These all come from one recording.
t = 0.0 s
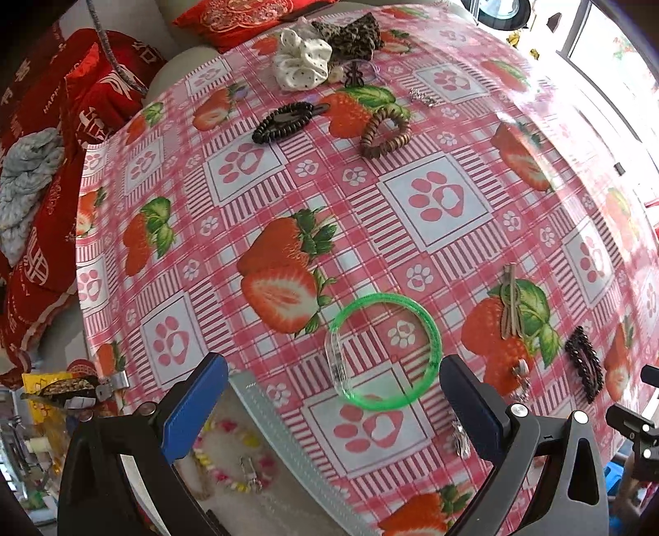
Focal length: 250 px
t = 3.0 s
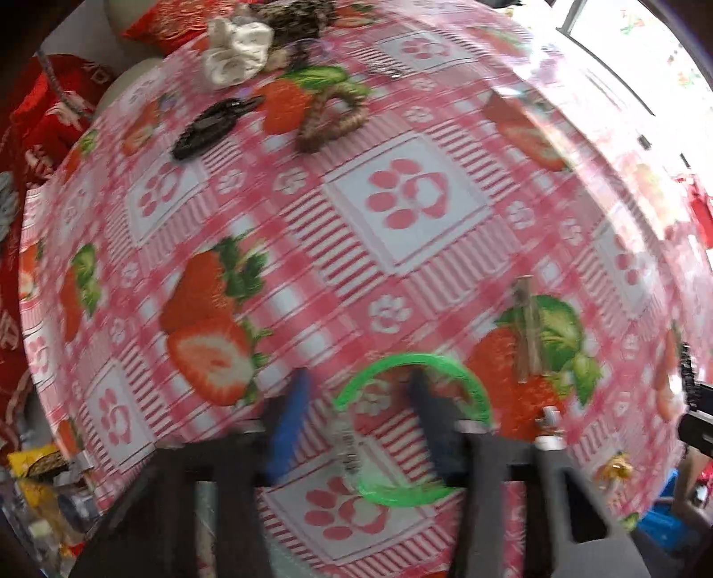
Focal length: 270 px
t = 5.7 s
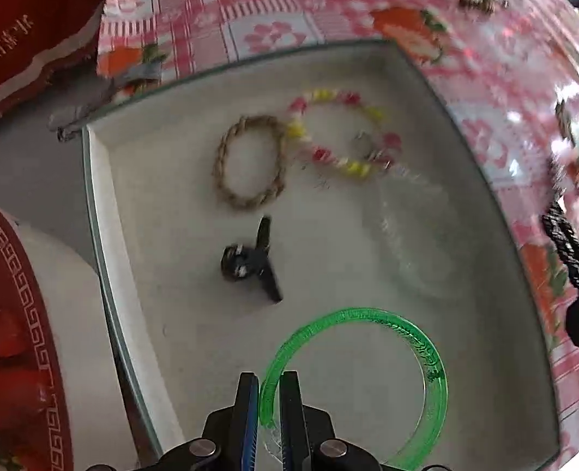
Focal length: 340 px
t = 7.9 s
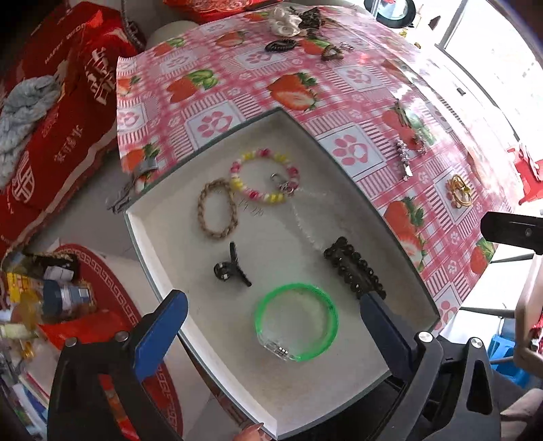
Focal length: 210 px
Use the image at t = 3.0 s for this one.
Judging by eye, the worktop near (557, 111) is 14.8 centimeters from the camera.
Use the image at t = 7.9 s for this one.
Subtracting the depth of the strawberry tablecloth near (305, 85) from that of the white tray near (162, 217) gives -4.3 centimeters.
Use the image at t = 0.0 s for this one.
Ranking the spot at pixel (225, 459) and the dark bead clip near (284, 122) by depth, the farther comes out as the dark bead clip near (284, 122).
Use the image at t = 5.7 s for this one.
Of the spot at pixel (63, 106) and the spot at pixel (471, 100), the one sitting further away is the spot at pixel (63, 106).
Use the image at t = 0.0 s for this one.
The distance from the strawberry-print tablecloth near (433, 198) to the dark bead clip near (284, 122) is 15.1 centimeters.
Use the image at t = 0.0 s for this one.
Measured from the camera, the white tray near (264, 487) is 14.5 centimeters away.
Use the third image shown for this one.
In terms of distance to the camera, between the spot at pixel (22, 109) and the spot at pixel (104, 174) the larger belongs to the spot at pixel (22, 109).
